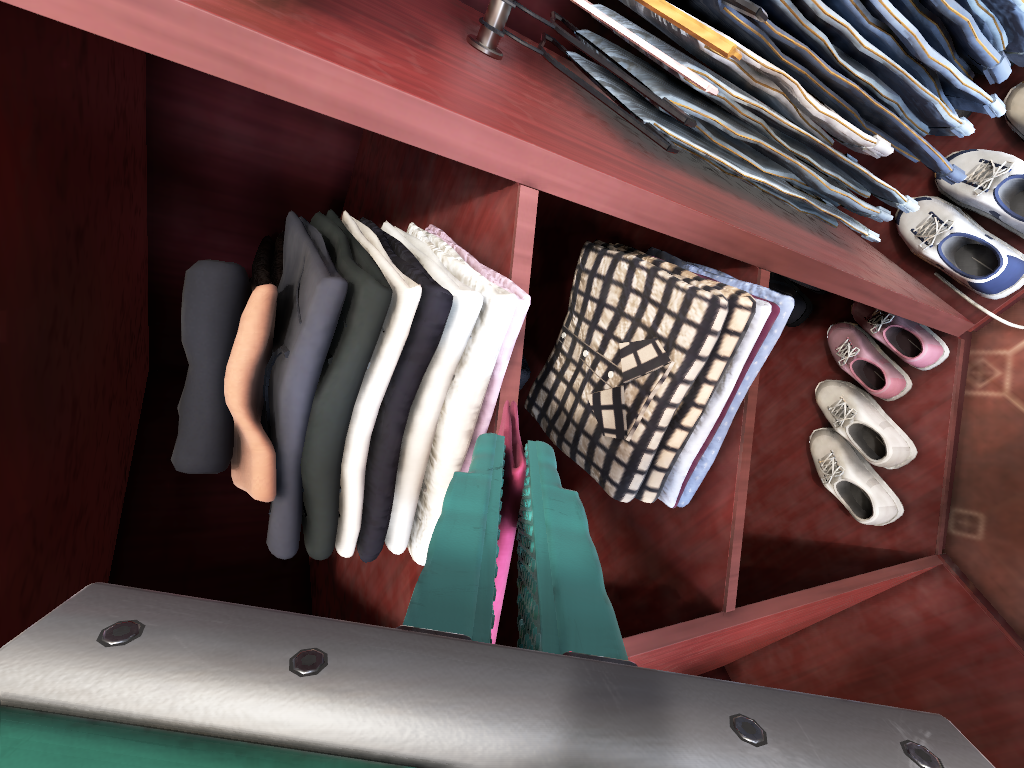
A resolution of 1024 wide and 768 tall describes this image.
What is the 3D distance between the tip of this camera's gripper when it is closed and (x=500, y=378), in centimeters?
19.1

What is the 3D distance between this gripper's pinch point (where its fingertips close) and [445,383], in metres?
0.179

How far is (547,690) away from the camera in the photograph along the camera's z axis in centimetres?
6.6

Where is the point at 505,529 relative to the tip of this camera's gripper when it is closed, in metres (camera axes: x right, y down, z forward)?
(-0.002, 0.018, -0.030)

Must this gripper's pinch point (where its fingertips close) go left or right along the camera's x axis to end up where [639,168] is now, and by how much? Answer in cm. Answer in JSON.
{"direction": "right", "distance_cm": 13.3}

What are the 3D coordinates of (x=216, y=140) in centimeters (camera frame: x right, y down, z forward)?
(-50.1, -41.3, 83.3)

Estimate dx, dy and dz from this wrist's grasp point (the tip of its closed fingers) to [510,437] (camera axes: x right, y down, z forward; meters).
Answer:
(0.000, -0.009, 0.019)

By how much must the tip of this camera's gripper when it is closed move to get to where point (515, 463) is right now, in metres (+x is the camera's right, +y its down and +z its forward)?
(0.002, -0.002, -0.013)

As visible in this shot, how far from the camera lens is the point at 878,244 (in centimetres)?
105.7

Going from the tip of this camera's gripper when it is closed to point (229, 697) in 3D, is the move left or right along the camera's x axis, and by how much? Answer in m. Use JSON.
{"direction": "left", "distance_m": 0.032}

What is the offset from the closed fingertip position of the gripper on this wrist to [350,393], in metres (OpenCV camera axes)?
(-0.109, -0.027, 0.127)

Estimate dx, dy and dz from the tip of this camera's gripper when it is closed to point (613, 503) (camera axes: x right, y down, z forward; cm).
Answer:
(15.7, 15.1, 55.4)

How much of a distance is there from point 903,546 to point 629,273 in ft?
2.901

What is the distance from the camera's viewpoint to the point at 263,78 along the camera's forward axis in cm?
30.1

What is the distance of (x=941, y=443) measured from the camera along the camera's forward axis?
94.1 centimetres

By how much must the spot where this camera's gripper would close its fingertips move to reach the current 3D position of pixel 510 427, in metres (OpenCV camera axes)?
(-0.001, -0.012, 0.039)

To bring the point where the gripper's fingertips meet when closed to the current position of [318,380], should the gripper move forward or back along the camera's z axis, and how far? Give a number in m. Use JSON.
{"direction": "forward", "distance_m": 0.127}

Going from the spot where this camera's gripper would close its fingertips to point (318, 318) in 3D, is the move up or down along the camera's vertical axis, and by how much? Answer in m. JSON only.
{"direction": "up", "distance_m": 0.075}

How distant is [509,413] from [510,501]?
13.4cm
